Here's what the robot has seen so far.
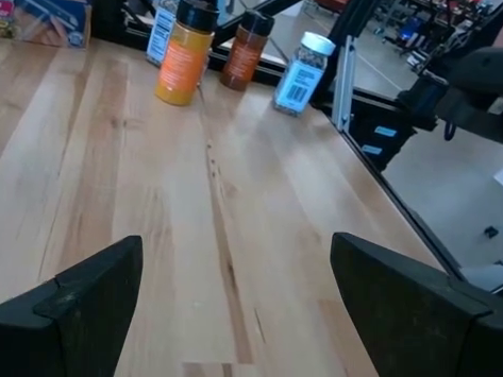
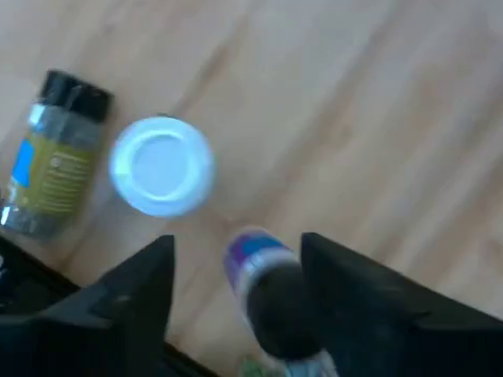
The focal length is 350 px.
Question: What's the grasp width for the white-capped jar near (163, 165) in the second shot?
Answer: For the white-capped jar near (163, 165) in the second shot, the width is 1.9 inches.

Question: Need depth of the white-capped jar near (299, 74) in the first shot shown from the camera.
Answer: The distance between the camera and the white-capped jar near (299, 74) in the first shot shown comes out to 18.4 inches.

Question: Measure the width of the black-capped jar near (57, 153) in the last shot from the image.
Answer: Side to side, the width of the black-capped jar near (57, 153) in the last shot is about 1.9 inches.

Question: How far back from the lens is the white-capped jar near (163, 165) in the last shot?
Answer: From the look of it, the white-capped jar near (163, 165) in the last shot is 6.0 inches from the camera.

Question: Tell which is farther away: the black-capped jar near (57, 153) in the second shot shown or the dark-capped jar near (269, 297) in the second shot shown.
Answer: Of the black-capped jar near (57, 153) in the second shot shown and the dark-capped jar near (269, 297) in the second shot shown, the one farther from the camera is the black-capped jar.

